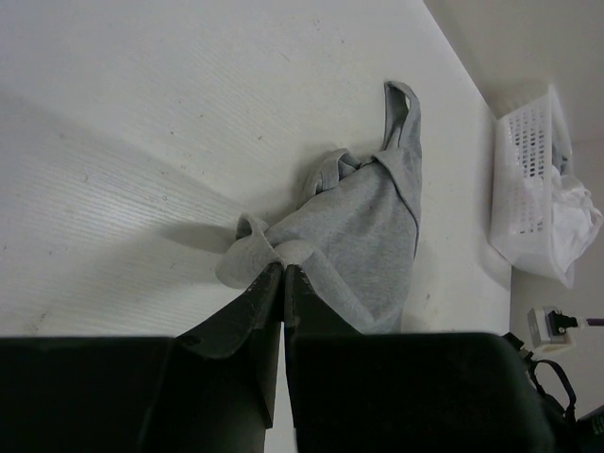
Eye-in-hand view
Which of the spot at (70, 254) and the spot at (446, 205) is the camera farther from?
It would be the spot at (446, 205).
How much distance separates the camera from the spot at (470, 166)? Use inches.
Around 25.3 inches.
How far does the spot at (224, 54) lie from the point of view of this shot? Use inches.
That's 11.2 inches.
